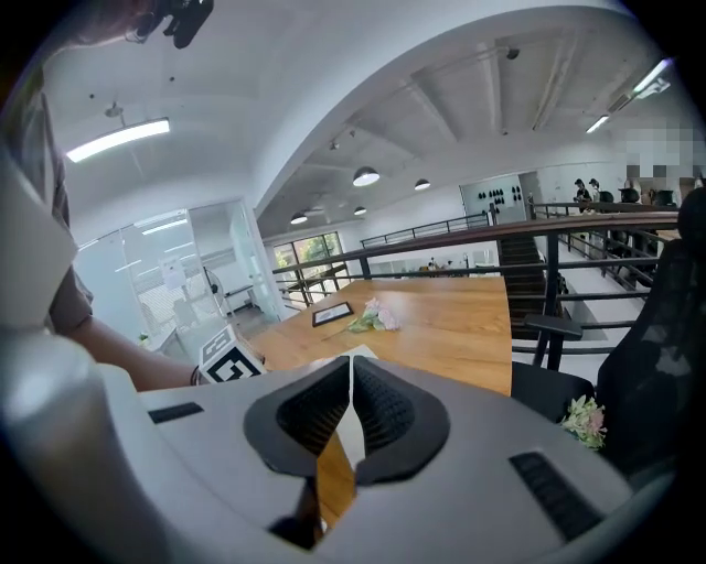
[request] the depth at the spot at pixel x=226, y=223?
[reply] About 253 centimetres.
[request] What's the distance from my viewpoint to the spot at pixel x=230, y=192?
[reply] I'd say 224 centimetres.
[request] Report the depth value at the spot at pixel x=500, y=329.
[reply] It's 37 centimetres away.
